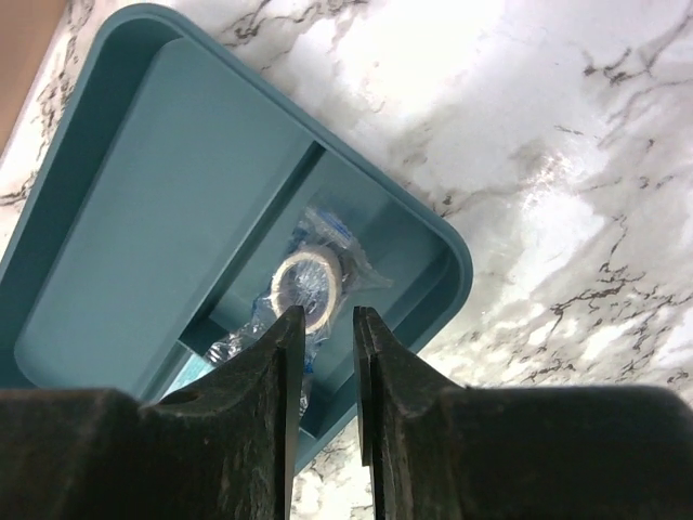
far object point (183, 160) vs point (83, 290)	point (83, 290)
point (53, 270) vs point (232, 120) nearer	point (232, 120)
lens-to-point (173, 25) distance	14.0 centimetres
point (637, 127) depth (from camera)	15.2 centimetres
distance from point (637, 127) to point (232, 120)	15.2 centimetres
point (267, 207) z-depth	17.9 centimetres
